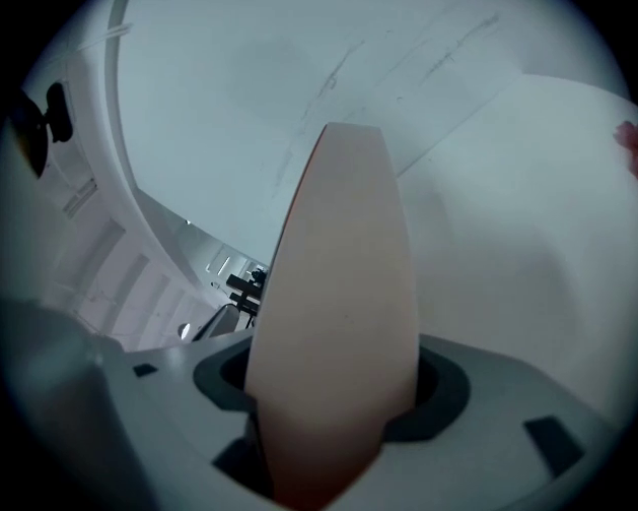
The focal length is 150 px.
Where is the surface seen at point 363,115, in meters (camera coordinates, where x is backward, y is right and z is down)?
(-0.274, 0.102, -0.327)

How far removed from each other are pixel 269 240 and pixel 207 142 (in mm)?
517

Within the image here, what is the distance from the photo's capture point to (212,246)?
14.318 feet

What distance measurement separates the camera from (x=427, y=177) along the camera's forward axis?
27.2cm

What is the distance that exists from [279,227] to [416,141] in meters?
0.592

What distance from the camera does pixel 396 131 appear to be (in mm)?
280

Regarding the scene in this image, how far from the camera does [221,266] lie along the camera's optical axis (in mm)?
4475

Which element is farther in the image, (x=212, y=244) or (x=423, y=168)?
(x=212, y=244)

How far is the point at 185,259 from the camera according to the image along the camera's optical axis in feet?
7.073

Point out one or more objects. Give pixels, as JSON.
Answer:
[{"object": "folder", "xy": [341, 350]}]

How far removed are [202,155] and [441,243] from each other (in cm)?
78.8

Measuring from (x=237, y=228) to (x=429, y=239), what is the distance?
0.837 m

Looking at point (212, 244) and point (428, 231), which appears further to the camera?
point (212, 244)

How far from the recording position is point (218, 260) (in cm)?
446.7

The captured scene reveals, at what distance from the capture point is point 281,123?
33.0 cm

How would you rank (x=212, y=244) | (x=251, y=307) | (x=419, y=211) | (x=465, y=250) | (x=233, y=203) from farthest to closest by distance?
(x=212, y=244) > (x=251, y=307) > (x=233, y=203) > (x=419, y=211) > (x=465, y=250)

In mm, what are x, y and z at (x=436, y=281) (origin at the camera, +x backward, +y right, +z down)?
(-193, 175, 40)

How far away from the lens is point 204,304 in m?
4.297
